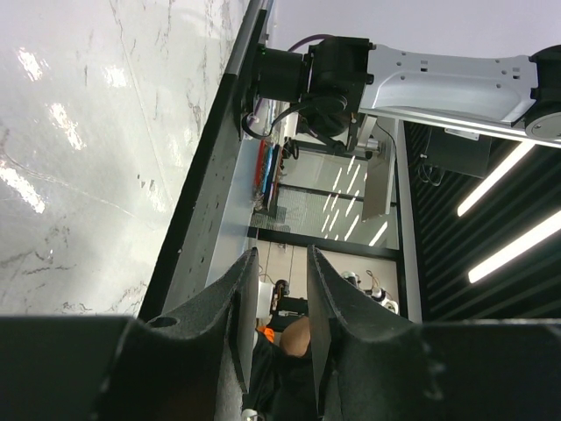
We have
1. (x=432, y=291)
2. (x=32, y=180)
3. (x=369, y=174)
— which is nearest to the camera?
(x=32, y=180)

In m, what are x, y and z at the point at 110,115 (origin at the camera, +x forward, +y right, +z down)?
(0.125, -0.064, -0.035)

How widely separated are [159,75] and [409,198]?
5138 millimetres

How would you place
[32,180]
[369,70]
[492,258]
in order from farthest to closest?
[492,258], [369,70], [32,180]

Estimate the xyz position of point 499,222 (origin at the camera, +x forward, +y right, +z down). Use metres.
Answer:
(3.092, 1.940, 0.093)

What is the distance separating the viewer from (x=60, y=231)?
4.18 inches

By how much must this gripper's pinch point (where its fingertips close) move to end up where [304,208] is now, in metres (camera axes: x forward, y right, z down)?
(4.381, 0.251, -0.068)

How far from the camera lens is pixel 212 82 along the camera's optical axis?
273 mm

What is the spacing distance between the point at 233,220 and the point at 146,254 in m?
0.35

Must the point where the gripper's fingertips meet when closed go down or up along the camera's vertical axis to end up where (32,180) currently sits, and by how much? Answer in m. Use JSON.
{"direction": "up", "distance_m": 0.027}

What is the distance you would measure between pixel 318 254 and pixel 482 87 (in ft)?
1.22

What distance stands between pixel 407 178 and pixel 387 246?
47.61 inches

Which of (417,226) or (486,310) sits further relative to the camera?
(417,226)

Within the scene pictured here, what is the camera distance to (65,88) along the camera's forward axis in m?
0.10

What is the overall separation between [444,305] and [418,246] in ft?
2.89

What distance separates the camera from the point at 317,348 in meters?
0.10

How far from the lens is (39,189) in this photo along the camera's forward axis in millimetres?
94

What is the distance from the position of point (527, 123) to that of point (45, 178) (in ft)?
1.59

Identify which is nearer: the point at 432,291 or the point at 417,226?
the point at 432,291

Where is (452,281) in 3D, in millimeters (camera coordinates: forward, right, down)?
(3697, 1811, 757)

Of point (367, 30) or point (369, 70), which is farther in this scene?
point (367, 30)

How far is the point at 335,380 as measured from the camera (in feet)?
0.22

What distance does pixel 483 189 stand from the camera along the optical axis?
3382mm

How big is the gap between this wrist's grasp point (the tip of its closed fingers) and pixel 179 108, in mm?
114

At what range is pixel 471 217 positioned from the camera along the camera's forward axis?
11.695ft

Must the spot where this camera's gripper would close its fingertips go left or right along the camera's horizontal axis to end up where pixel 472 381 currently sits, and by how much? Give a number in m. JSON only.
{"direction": "right", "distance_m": 0.018}

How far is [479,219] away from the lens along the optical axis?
341.4 cm
